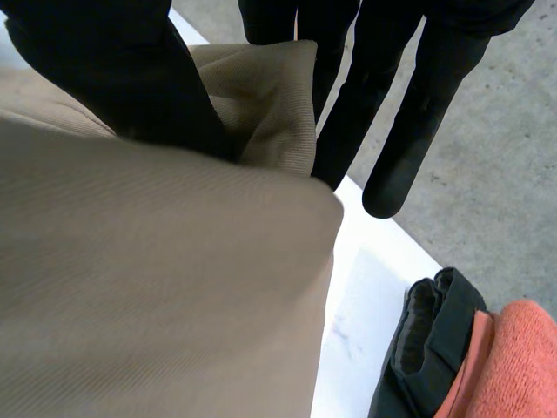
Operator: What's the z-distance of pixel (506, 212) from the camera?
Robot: The depth is 22.8 in.
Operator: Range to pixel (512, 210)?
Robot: 22.6 in.
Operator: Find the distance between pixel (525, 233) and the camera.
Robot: 22.6 in, roughly.
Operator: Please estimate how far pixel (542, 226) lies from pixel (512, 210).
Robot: The distance is about 2.0 in.
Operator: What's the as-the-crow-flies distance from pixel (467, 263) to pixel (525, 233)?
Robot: approx 4.1 in
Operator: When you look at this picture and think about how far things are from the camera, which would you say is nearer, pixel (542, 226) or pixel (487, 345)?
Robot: Pixel (487, 345) is closer to the camera.
